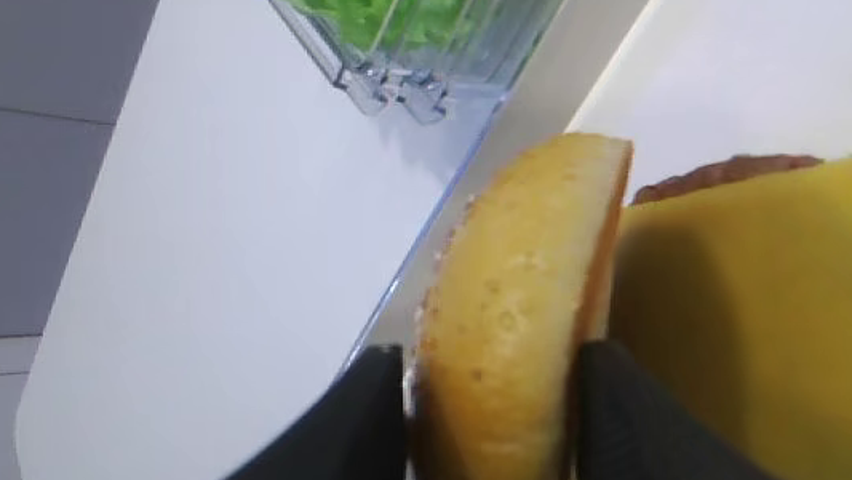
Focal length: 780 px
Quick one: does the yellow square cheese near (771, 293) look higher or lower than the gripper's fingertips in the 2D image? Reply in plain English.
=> The yellow square cheese near (771, 293) is higher in the 2D image.
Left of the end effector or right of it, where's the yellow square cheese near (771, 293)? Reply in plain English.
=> To line up with the yellow square cheese near (771, 293), the gripper must shift right.
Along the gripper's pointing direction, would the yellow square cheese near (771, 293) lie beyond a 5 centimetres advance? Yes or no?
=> no
